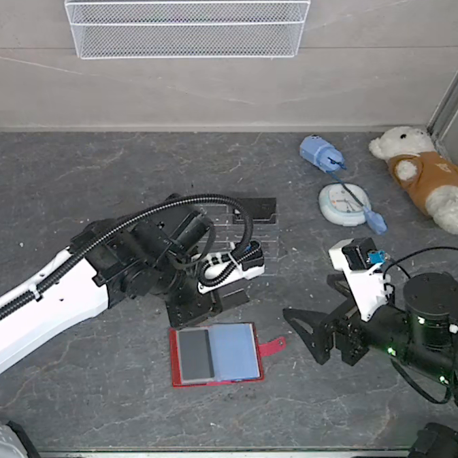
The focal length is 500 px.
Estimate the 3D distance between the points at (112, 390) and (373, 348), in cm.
45.7
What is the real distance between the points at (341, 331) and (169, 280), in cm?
21.2
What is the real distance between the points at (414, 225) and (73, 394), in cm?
76.2
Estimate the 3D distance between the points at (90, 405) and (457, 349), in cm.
57.9
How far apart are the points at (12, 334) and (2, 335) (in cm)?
0.9
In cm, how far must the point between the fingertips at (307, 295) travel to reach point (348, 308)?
9.5
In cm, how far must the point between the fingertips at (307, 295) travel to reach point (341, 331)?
10.3
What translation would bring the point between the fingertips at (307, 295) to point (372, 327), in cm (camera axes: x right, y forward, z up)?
5.1, -10.2, -1.4
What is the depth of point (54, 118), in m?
1.255
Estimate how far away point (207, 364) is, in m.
0.867
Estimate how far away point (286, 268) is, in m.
0.991
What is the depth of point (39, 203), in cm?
109.5
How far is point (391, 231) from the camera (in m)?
1.037
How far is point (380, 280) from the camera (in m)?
0.578
